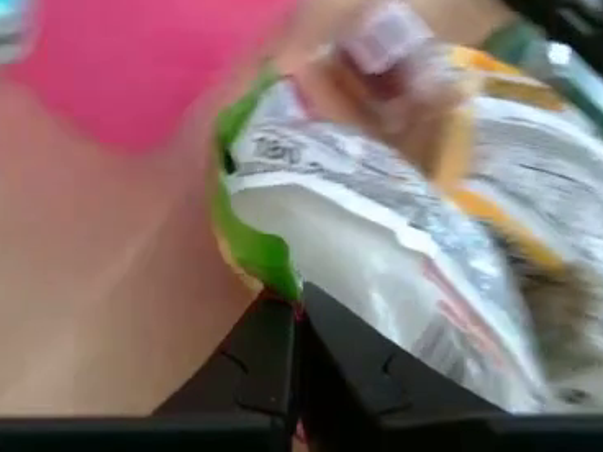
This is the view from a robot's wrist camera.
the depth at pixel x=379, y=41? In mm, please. 214 mm.
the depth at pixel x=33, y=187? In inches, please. 5.4 in.
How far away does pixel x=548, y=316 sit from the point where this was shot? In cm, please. 19.8 cm.
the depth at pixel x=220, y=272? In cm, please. 15.8 cm.
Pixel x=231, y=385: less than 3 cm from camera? No.
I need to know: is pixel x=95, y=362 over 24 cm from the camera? No.
